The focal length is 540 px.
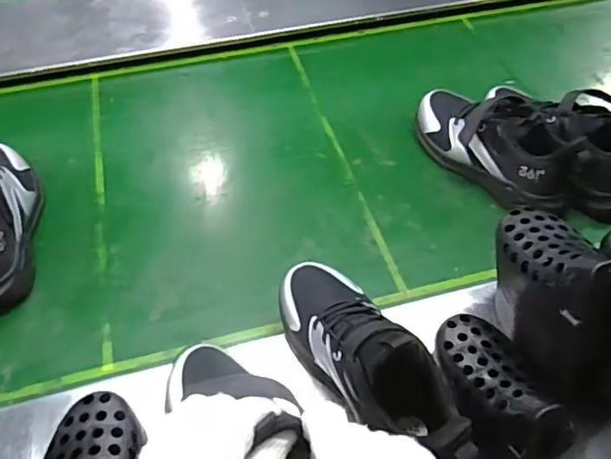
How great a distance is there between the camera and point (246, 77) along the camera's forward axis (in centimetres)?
89.6

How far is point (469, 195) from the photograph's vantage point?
0.736 meters

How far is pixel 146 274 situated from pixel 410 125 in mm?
435

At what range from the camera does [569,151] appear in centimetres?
64.2

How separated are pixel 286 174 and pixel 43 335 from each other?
35.1cm

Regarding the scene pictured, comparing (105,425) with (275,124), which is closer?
(105,425)

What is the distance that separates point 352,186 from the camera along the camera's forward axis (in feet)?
2.390

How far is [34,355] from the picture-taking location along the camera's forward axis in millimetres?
567

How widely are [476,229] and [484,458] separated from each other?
0.305 m

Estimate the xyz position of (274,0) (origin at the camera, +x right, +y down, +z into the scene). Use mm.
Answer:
(-59, -435, 1023)

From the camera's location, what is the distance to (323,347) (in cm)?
47.6

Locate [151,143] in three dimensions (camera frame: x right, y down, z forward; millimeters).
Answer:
(-229, -128, 799)

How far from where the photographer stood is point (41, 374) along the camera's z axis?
55.8 centimetres

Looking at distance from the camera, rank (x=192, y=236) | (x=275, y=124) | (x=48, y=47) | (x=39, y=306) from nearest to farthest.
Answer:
(x=39, y=306) → (x=192, y=236) → (x=275, y=124) → (x=48, y=47)

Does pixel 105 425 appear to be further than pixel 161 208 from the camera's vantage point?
No

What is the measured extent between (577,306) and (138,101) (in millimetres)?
709

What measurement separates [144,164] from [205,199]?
12.4 centimetres

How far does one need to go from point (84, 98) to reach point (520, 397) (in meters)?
0.768

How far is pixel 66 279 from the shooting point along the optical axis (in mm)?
626

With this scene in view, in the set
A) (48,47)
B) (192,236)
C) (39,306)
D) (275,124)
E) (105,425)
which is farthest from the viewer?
(48,47)

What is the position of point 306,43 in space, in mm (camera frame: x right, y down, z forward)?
(2, -329, 956)

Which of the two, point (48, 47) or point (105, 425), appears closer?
point (105, 425)

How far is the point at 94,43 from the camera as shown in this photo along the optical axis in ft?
3.109
